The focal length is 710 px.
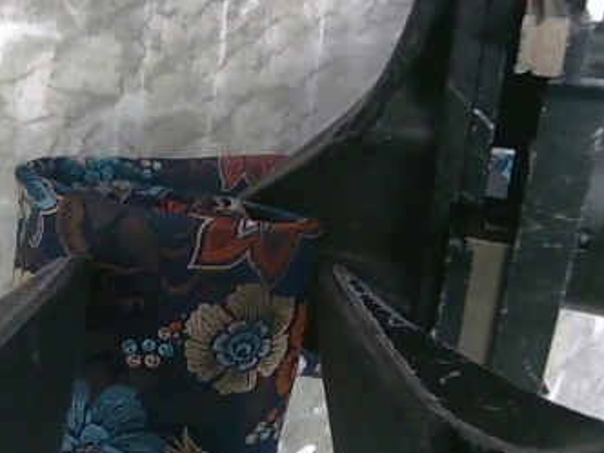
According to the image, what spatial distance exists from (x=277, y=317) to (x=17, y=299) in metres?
0.06

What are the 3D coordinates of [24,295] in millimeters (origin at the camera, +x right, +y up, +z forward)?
(-47, -12, 116)

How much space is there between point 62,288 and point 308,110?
0.13 m

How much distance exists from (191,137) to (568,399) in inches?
7.74

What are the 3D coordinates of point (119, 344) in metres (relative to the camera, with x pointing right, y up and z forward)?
(-0.038, -0.025, 0.147)

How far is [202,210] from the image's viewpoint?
0.16 meters

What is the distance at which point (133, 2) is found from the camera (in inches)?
8.09

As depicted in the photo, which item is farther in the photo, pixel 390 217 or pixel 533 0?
pixel 390 217

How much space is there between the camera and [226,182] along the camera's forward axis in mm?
185

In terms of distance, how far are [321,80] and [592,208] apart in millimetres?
119

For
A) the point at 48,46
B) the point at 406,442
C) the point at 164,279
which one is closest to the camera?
the point at 406,442

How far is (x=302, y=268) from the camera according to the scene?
0.16 metres

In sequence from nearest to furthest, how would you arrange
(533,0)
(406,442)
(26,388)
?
1. (406,442)
2. (26,388)
3. (533,0)

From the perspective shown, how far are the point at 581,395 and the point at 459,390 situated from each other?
0.826 feet

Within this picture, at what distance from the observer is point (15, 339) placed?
0.324ft

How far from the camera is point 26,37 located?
7.55 inches

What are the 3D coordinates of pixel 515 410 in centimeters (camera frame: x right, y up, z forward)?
(2.3, -1.9, 7.9)

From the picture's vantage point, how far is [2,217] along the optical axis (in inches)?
7.62

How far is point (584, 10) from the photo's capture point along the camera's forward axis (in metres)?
0.12

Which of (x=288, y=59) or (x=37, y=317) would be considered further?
(x=288, y=59)

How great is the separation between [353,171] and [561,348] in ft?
0.59

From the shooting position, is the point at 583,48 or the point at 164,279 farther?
the point at 164,279

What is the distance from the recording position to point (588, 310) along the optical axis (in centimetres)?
15.6
